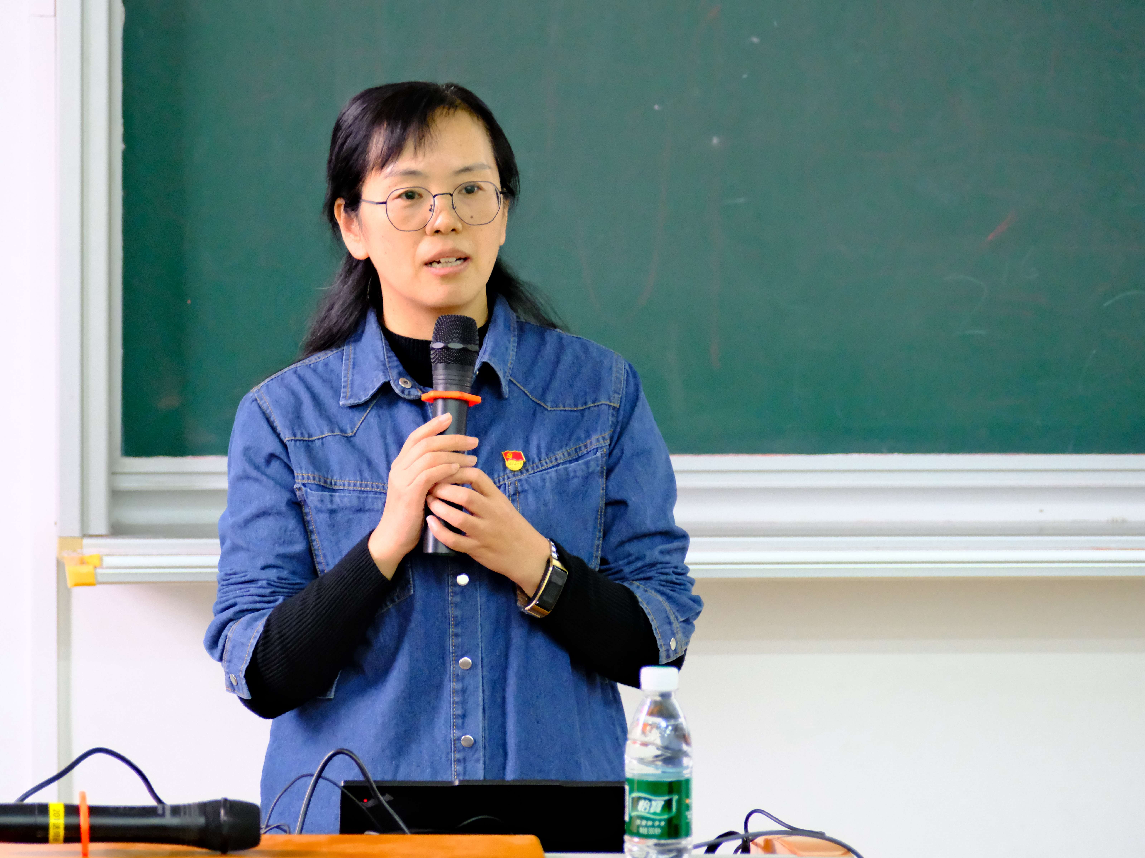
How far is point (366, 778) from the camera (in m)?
6.38
